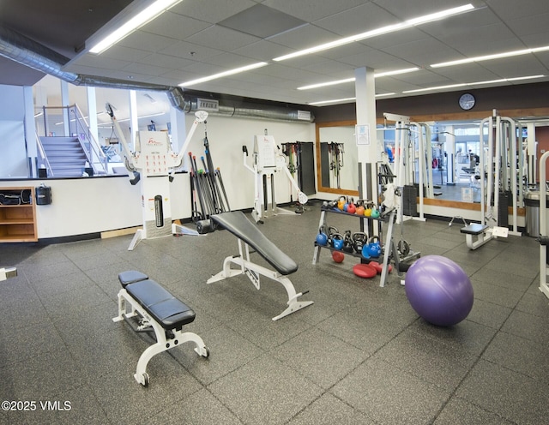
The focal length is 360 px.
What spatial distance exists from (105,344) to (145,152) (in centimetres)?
383

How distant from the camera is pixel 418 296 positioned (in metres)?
2.80

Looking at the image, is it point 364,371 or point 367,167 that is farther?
point 367,167

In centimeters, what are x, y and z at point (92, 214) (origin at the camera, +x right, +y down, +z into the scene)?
(-314, 4, 619)

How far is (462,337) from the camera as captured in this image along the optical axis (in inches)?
106

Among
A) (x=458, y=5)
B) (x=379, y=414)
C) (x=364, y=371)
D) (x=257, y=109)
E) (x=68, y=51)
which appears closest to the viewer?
(x=379, y=414)

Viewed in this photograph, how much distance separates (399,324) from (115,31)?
3.73 meters

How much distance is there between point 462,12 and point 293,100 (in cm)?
511

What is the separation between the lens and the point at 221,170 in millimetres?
7871

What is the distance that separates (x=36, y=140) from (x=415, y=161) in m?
8.90

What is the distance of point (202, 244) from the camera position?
5652 millimetres

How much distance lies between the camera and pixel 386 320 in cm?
296

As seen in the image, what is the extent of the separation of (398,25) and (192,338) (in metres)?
3.26

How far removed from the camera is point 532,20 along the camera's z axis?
3.29 metres

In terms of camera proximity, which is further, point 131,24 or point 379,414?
point 131,24

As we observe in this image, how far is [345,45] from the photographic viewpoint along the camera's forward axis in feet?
13.0

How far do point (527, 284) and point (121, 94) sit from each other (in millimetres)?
12874

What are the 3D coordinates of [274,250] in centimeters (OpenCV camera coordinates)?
(0, 35, 329)

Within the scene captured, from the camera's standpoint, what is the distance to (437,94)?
7176 millimetres

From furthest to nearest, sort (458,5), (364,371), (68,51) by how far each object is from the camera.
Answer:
(68,51), (458,5), (364,371)

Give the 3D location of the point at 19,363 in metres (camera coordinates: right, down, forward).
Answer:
(-1.74, 1.03, 2.45)

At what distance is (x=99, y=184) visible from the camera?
623 centimetres
